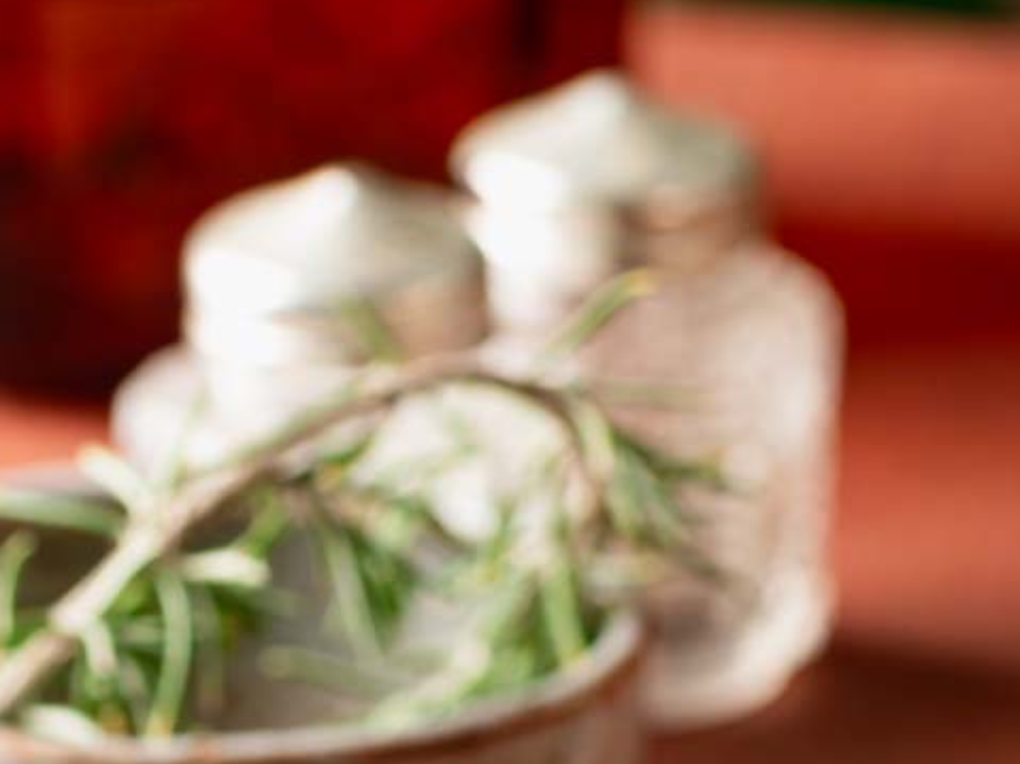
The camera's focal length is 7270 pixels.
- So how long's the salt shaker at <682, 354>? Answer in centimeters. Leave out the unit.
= 8.4
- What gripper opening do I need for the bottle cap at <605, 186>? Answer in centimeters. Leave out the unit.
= 3.9
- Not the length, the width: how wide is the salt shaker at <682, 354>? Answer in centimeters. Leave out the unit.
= 4.4
